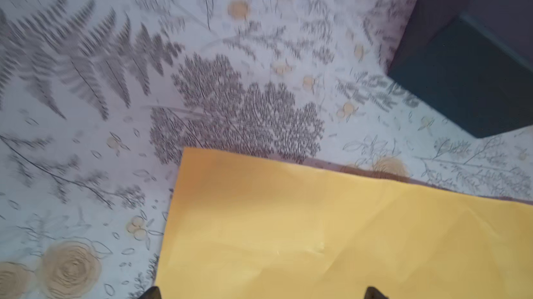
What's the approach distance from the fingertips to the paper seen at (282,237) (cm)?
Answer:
7.8 cm
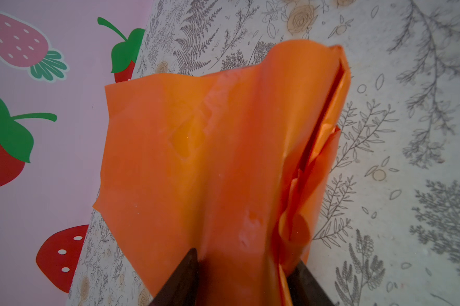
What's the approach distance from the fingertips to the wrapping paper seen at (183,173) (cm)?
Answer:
3.3 cm
